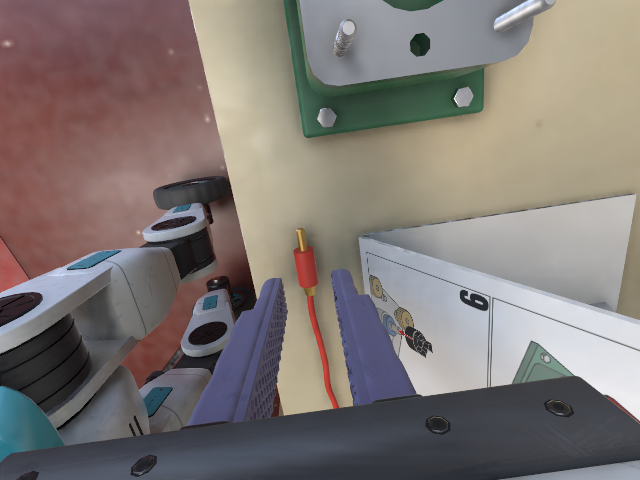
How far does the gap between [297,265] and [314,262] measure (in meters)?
0.012

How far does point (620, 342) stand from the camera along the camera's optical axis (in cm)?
11.0

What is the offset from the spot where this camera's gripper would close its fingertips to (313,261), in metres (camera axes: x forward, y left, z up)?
(0.015, -0.002, 0.018)

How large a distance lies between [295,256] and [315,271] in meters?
0.018

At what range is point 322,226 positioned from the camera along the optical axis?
8.84 inches

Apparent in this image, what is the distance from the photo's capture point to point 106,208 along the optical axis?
107.0 centimetres

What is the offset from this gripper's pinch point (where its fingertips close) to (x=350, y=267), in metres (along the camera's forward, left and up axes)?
(0.030, -0.029, 0.013)

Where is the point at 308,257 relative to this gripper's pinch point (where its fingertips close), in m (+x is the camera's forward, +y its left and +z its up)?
(0.012, 0.001, 0.021)

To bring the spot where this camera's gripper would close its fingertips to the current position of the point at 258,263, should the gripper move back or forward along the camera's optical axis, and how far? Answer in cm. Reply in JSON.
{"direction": "forward", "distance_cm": 2.6}

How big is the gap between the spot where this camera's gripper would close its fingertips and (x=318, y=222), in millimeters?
48

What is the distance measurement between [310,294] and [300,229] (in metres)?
0.048

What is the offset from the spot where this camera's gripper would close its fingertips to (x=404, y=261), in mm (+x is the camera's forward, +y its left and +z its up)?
(-15, -56, 20)

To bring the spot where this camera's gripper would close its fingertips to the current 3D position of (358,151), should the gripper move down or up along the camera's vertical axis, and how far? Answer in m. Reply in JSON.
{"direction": "up", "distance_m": 0.089}

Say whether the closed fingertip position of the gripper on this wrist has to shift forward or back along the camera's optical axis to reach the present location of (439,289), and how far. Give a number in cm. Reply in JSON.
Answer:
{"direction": "back", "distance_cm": 3.2}

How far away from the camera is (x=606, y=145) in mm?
215

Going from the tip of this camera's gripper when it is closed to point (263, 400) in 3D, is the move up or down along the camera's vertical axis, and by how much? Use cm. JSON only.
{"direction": "down", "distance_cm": 2.3}

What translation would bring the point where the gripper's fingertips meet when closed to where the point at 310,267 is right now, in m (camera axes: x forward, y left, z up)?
(0.014, 0.000, 0.014)

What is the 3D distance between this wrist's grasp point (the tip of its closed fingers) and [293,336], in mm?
64

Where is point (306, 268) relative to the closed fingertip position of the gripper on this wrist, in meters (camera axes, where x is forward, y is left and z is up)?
(0.013, 0.002, 0.013)

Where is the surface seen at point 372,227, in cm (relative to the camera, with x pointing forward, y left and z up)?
(22.6, -3.6, 0.9)
